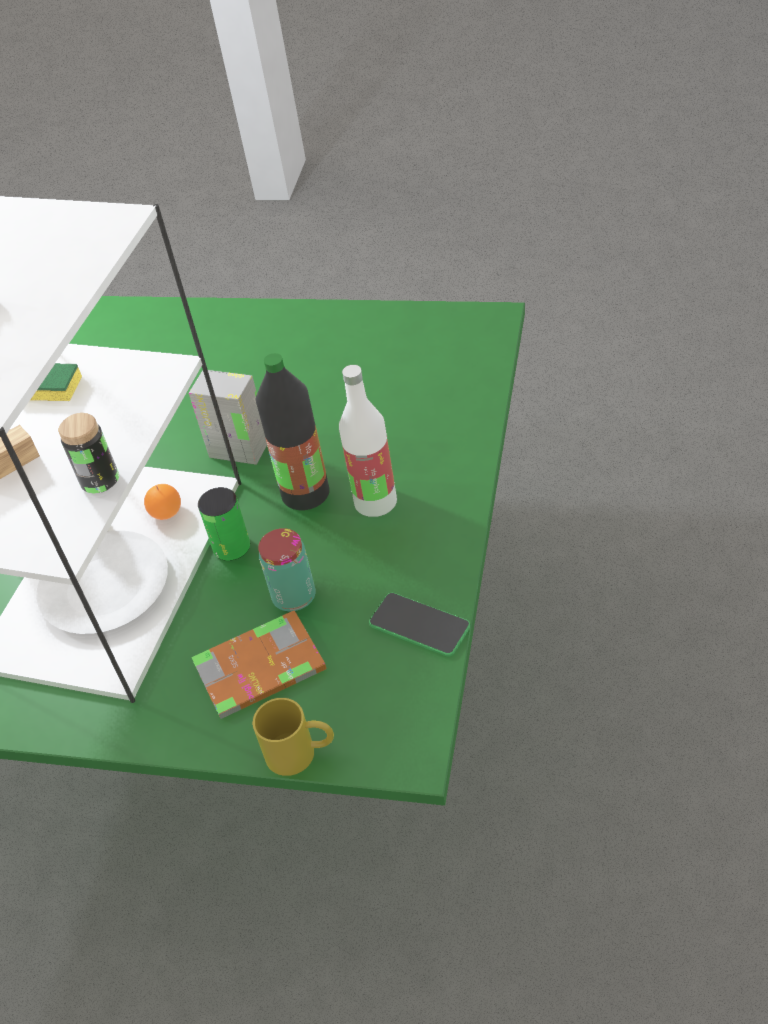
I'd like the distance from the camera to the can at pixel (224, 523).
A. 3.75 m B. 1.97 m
B
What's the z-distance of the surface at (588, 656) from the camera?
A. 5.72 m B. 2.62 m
B
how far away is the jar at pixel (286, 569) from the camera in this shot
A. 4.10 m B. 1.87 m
B
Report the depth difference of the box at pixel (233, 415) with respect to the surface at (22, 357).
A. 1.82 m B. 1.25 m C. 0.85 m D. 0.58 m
D
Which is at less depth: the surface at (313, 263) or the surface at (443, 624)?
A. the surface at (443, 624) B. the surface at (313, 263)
A
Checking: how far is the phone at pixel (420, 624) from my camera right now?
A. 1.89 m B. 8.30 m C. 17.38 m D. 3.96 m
A
